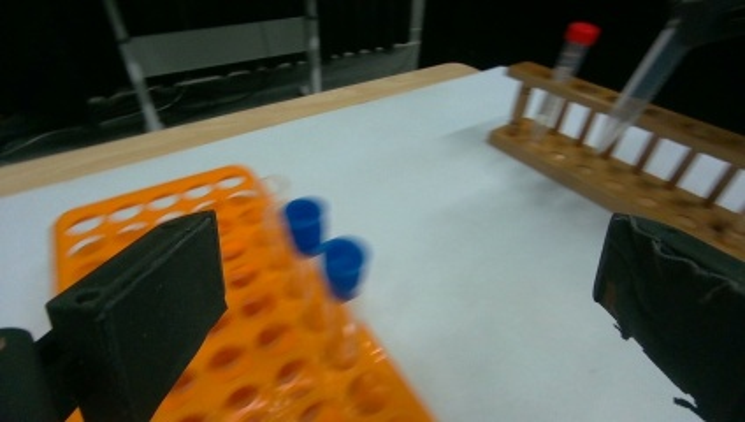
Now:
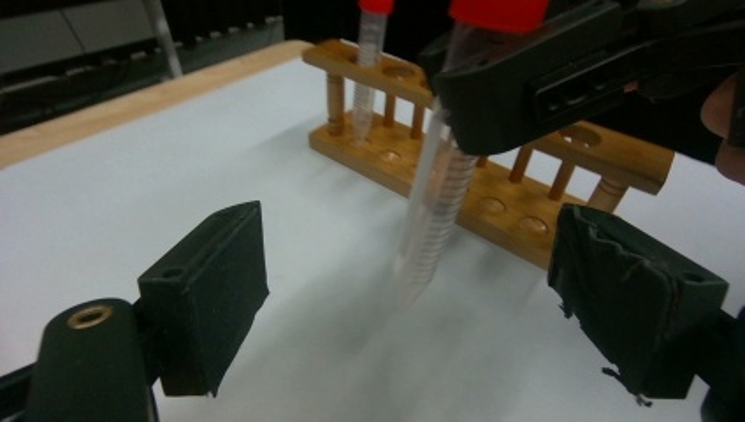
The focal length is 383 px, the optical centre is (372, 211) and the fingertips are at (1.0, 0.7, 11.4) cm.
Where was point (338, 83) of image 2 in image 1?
[525, 94]
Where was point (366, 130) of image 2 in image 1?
[541, 134]
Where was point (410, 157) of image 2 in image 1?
[575, 158]
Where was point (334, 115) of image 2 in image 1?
[516, 118]
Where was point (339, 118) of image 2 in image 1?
[519, 122]
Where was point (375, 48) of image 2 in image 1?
[568, 70]
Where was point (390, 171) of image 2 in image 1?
[559, 166]
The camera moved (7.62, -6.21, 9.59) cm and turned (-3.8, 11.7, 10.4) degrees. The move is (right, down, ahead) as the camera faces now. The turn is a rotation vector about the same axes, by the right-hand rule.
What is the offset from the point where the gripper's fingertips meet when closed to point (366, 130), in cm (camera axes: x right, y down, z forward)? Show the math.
In image 1: (541, 134)
Lens distortion: small
With the camera's turn undone = (541, 134) rotated by (3.8, -11.7, -10.4) degrees = (439, 92)
Shift in x = 439 - 366 = 73 px
Pixels from centre = 439 - 372 = 67 px
Depth = (focal length * move right - pixels from centre * move ahead) / shift = (383 * 7.62 - 67 * 9.59) / 73 = (2918.46 - 642.53) / 73 = 2275.93 / 73 = 31.2 cm
Right of the camera = (x - centre x) * depth / focal length = (366 - 372) * 31.2 / 383 = -0.5 cm
Down from the camera = (y - centre y) * depth / focal length = (130 - 211) * 31.2 / 383 = -6.6 cm
From the fingertips = (right, down, depth) - fingertips = (-0.5, -6.6, 31.2) - (1.0, 0.7, 11.4) = (-1.5, -7.3, 19.8) cm
Is that point where the fingertips would close? no
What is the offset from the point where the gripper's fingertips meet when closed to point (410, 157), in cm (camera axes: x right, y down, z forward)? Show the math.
In image 1: (575, 158)
Lens distortion: small
With the camera's turn undone = (575, 158) rotated by (3.8, -11.7, -10.4) degrees = (472, 110)
Shift in x = 472 - 410 = 62 px
Pixels from centre = 472 - 372 = 100 px
Depth = (focal length * move right - pixels from centre * move ahead) / shift = (383 * 7.62 - 100 * 9.59) / 62 = (2918.46 - 959) / 62 = 1959.46 / 62 = 31.6 cm
Right of the camera = (x - centre x) * depth / focal length = (410 - 372) * 31.6 / 383 = 3.1 cm
Down from the camera = (y - centre y) * depth / focal length = (157 - 211) * 31.6 / 383 = -4.5 cm
From the fingertips = (right, down, depth) - fingertips = (3.1, -4.5, 31.6) - (1.0, 0.7, 11.4) = (2.1, -5.2, 20.2) cm
Is that point where the fingertips would close? no
